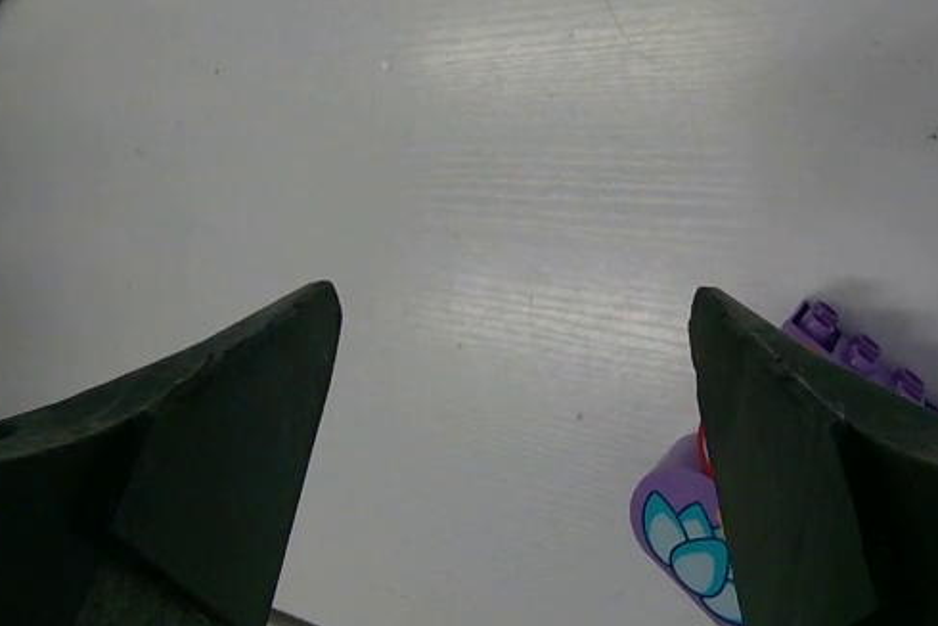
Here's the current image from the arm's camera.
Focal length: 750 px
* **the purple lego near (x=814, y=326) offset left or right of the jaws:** 9.0 cm to the right
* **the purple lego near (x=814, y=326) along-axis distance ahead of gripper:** 3.9 cm
